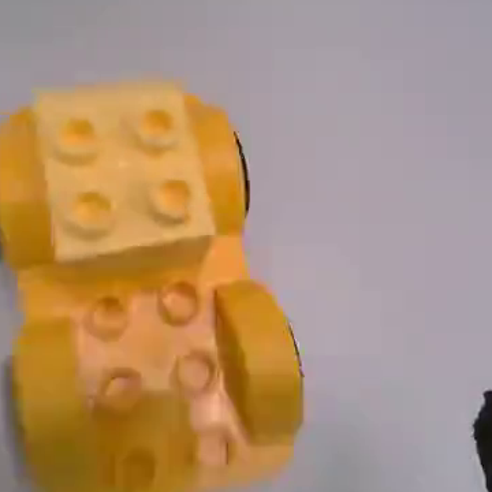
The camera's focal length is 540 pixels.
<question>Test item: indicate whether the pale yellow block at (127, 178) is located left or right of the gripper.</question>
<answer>Left</answer>
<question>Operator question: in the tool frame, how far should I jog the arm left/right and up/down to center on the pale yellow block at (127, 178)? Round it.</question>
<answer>2 centimeters to the left and 4 centimeters up</answer>
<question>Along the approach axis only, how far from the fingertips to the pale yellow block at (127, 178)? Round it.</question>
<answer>About 3 centimeters</answer>
